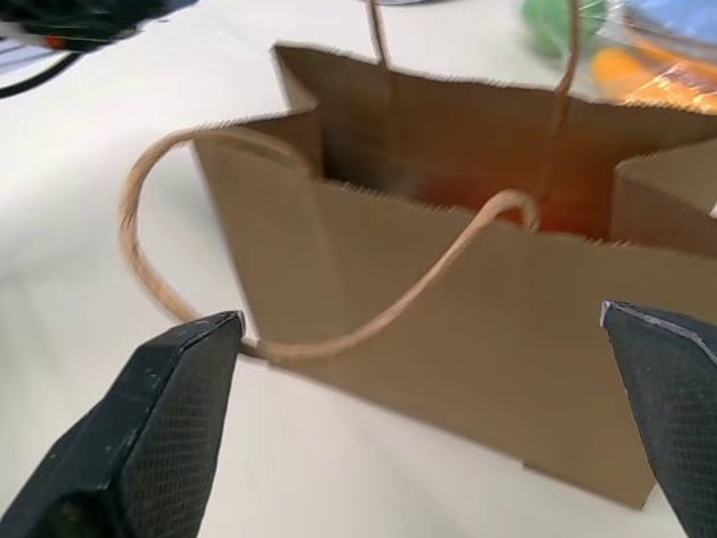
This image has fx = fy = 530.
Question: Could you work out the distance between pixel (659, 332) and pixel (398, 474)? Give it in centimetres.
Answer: 19.3

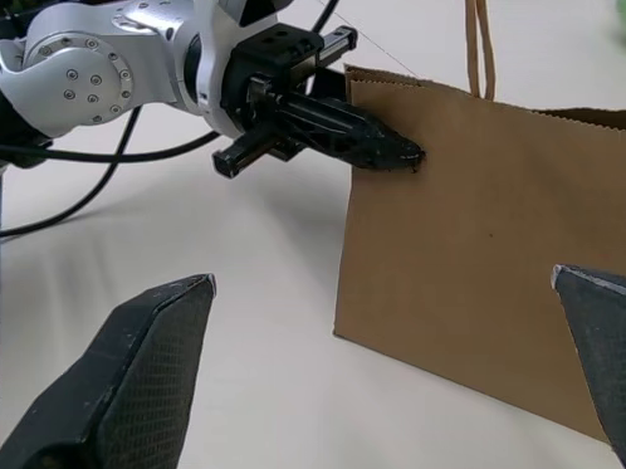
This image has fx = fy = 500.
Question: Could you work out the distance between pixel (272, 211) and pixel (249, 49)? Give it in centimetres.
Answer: 14.1

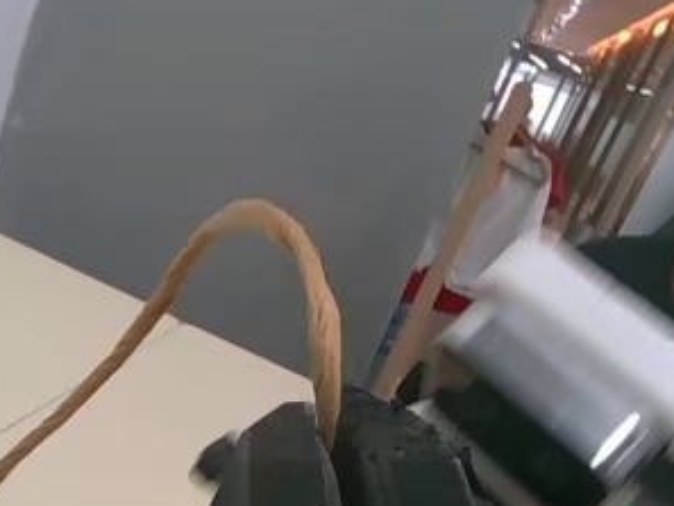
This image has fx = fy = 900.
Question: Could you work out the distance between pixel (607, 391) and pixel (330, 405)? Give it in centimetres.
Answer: 7.0

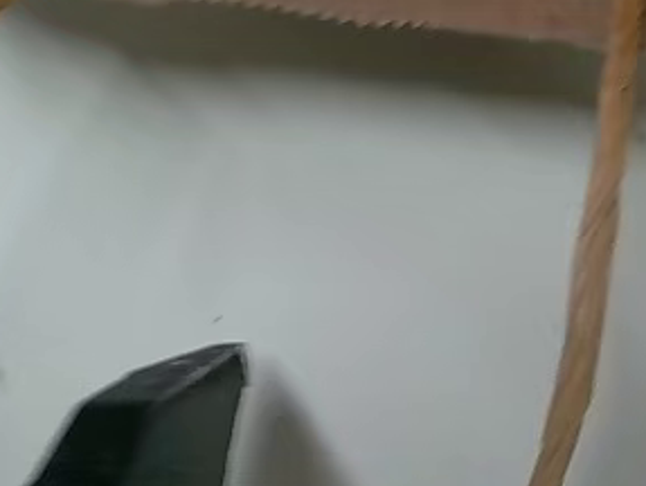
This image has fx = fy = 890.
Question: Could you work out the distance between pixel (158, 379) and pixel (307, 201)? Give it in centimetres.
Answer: 4.2

